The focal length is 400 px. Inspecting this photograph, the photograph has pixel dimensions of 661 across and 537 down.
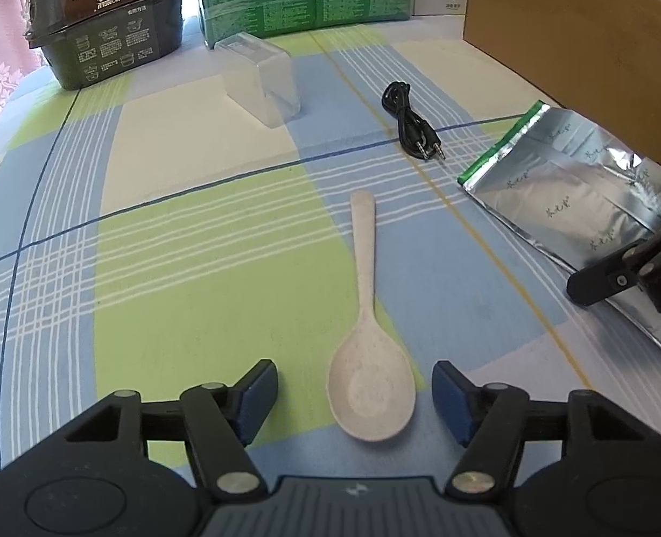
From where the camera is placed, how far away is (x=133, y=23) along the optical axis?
348mm

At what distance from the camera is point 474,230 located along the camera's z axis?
0.222 meters

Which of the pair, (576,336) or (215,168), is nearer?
(576,336)

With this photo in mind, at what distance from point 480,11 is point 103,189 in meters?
0.418

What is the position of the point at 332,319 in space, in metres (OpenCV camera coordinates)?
(0.001, 0.024, 0.189)

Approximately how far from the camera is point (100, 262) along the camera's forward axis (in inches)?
8.54

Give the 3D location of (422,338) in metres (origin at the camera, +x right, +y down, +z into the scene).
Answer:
(0.042, 0.032, 0.180)

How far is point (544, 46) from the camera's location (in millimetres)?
301

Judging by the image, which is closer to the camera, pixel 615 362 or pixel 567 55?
pixel 615 362

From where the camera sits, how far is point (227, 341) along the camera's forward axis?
0.184 metres

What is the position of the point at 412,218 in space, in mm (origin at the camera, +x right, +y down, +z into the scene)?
(47, -29, 229)

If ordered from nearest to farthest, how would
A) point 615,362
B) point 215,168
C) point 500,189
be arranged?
point 615,362 → point 500,189 → point 215,168

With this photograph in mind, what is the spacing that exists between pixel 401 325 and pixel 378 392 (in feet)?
0.129

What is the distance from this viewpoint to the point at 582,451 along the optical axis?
0.193 ft

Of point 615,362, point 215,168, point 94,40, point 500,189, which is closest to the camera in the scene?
point 615,362

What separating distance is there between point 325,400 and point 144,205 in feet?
0.579

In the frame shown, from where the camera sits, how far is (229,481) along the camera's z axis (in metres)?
0.062

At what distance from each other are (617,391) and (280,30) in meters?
0.477

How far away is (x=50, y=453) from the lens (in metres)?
0.058

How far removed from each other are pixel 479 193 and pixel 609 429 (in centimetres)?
18.2

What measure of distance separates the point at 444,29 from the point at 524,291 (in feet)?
1.325

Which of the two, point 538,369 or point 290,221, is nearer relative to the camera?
point 538,369

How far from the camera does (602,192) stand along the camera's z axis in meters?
0.174
